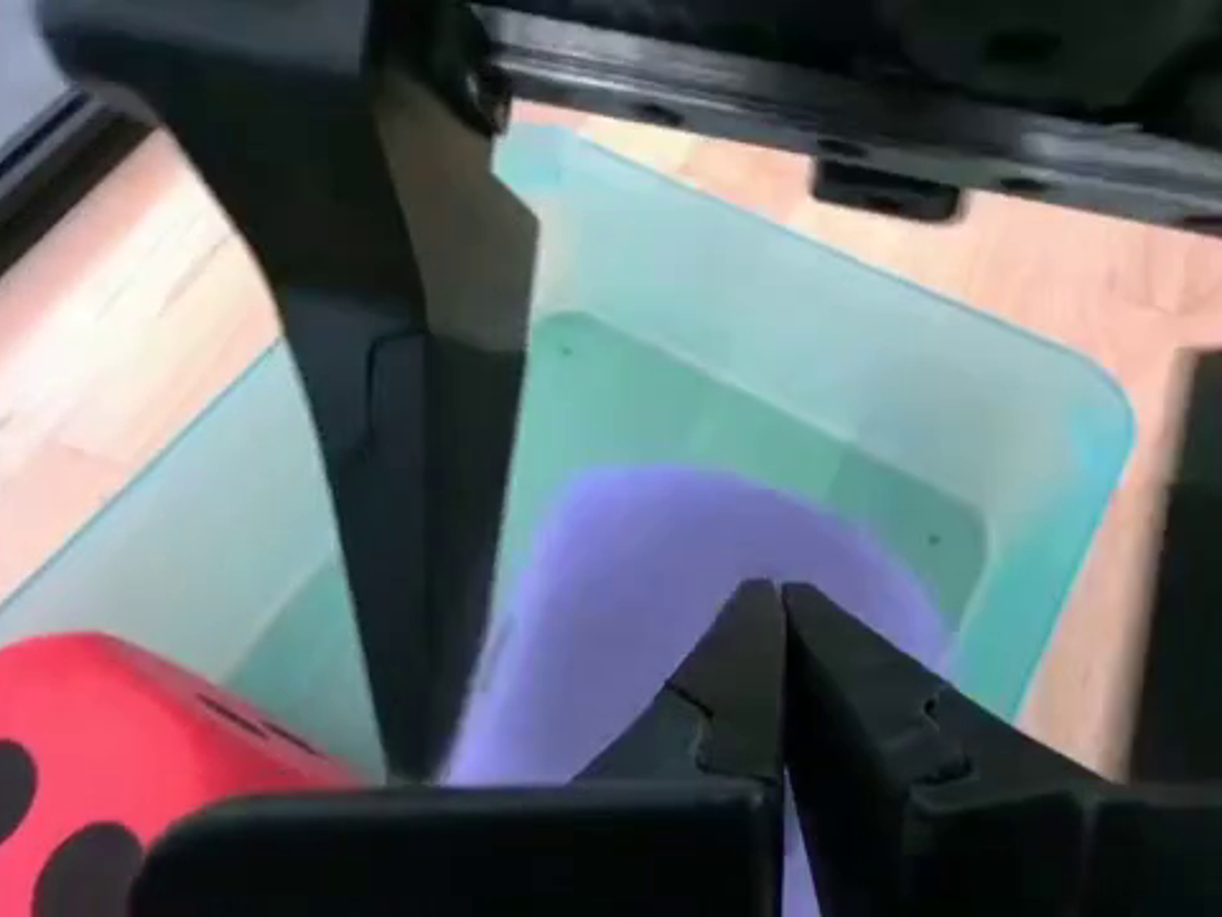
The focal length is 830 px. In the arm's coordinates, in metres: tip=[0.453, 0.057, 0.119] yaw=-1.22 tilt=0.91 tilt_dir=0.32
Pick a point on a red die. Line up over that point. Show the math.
Red die: at (57, 750)
Going straight down, the gripper lands at: (728, 785)
Offset right in the picture ≈ -0.114 m
Offset up in the picture ≈ -0.011 m (measured parallel to the ground, though from here the point appears above the landing spot)
Picture right, in the arm's axes = (cos(yaw), sin(yaw)) = (cos(-1.22), sin(-1.22)) = (0.344, -0.939)
Picture up, in the arm's axes = (-sin(yaw), cos(yaw)) = (0.939, 0.344)
Move = offset right × picture right + offset up × picture up = -0.114 × (0.344, -0.939) + (-0.011) × (0.939, 0.344) = (-0.050, 0.103) m
Target = tip + move = (0.453, 0.057) + (-0.050, 0.103) = (0.403, 0.160) m
Length of the move = √((-0.050)² + 0.103²) = 0.114 m
Lined up to begin with (within 0.02 m)? 0.114 ≥ 0.02, so no
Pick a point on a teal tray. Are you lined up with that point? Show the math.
Teal tray: at (1039, 436)
Going straight down, the gripper lands at: (728, 785)
Offset right in the picture ≈ 0.098 m
Offset up in the picture ≈ 0.102 m
Picture right, in the arm's axes = (cos(yaw), sin(yaw)) = (cos(-1.22), sin(-1.22)) = (0.344, -0.939)
Picture up, in the arm's axes = (-sin(yaw), cos(yaw)) = (0.939, 0.344)
Move = offset right × picture right + offset up × picture up = 0.098 × (0.344, -0.939) + 0.102 × (0.939, 0.344) = (0.129, -0.057) m
Target = tip + move = (0.453, 0.057) + (0.129, -0.057) = (0.582, 0.000) m
Length of the move = √(0.129² + (-0.057)²) = 0.141 m
Lined up (within 0.02 m)? 0.141 ≥ 0.02, so no
